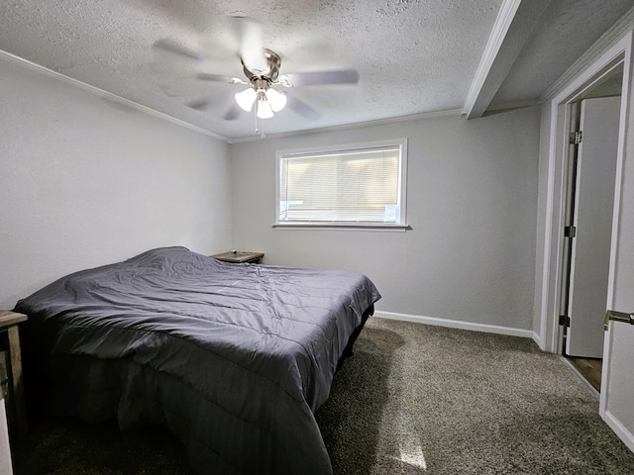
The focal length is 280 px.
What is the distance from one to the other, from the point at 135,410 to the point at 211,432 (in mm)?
511

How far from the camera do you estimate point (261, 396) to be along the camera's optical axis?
1125mm

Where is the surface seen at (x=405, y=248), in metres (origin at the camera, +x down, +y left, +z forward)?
(0.13, -1.03, 3.20)

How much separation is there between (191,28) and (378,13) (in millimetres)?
1078

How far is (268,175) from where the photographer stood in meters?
3.85

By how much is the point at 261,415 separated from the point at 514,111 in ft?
10.8

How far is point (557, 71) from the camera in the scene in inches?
82.9

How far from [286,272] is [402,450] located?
1.63m

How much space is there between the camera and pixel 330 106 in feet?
9.14

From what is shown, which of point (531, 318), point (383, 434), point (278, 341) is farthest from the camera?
point (531, 318)

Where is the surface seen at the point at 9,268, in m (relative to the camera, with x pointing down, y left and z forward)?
(0.22, 2.16, 1.94)

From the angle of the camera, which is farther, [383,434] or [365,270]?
[365,270]

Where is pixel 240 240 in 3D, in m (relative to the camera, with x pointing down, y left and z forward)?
(0.05, 1.15, 4.12)

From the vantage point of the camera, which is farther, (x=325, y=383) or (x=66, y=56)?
(x=66, y=56)

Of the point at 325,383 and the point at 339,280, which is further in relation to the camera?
the point at 339,280

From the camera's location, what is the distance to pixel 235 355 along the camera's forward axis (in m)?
1.20

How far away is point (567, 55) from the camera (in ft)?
6.22

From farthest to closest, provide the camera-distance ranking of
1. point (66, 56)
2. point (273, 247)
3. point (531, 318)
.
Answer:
point (273, 247) > point (531, 318) > point (66, 56)

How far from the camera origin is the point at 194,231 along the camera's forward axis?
3.50 m

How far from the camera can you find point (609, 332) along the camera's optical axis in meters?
1.66

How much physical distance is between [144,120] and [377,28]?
247 centimetres

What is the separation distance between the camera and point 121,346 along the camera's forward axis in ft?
4.77

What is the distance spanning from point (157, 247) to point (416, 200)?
115 inches
